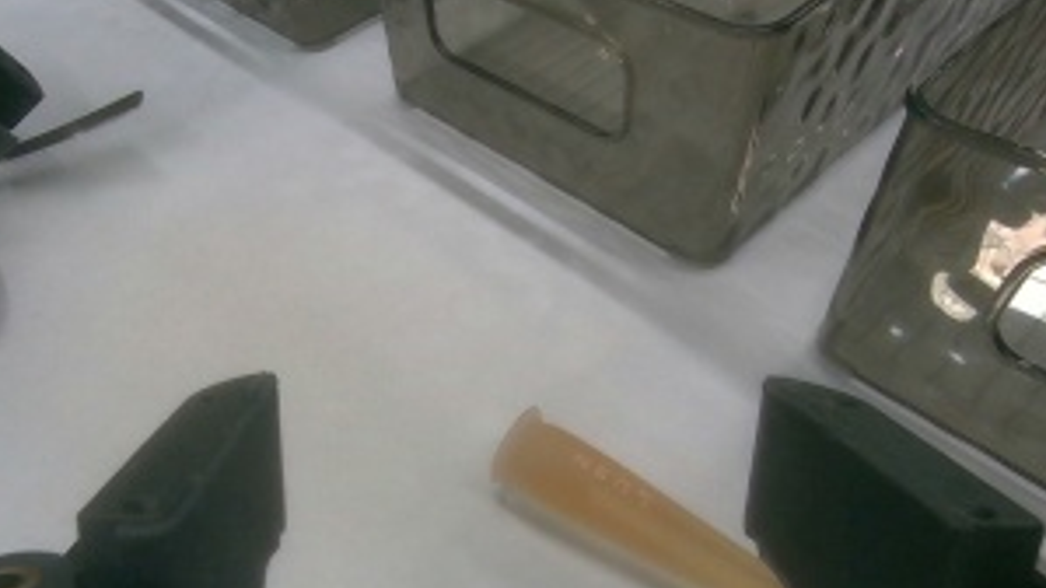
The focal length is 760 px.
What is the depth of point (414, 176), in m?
0.272
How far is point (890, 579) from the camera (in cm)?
7.4
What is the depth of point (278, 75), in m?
0.321
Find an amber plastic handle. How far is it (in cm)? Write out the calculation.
Position in the image: (634, 519)
Edges: (647, 567), (684, 512)
Size in the image = sqrt((684 - 647)^2 + (567 - 512)^2) = 66 px
Actual size: about 1.5 cm
Depth = focal length * actual size / size in the image = 760 * 1.5 / 66 = 17.3 cm
